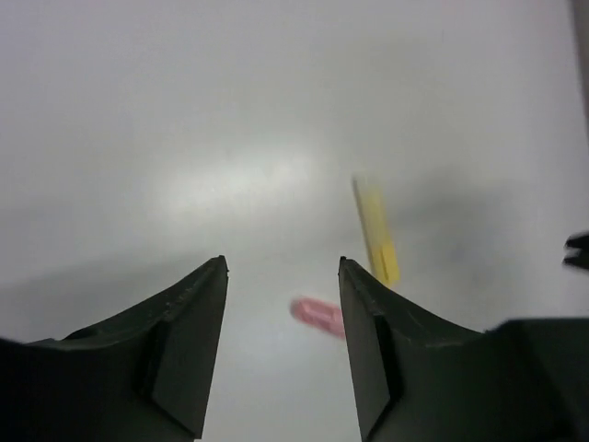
the spot at (234,371) camera depth:
0.300 meters
distance camera to the spot at (256,214):
0.301 meters
camera depth of the spot at (449,103):
0.389 meters
farther item, the spot at (196,22) vs the spot at (569,152):
the spot at (569,152)
farthest of the spot at (431,63) and the spot at (125,23):
the spot at (431,63)
